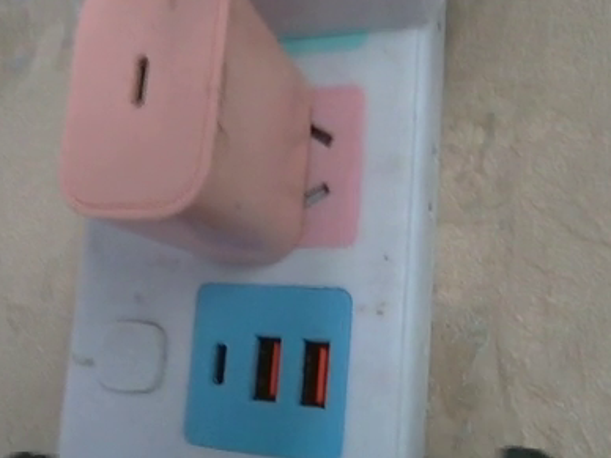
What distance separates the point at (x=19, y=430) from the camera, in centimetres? About 17.1 cm
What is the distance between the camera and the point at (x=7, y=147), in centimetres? About 19.3 cm
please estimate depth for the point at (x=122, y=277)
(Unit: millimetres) About 136 mm
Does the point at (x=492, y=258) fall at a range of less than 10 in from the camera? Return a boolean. True
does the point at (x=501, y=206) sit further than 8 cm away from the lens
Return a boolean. True
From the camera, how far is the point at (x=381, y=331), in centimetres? About 11.7 cm
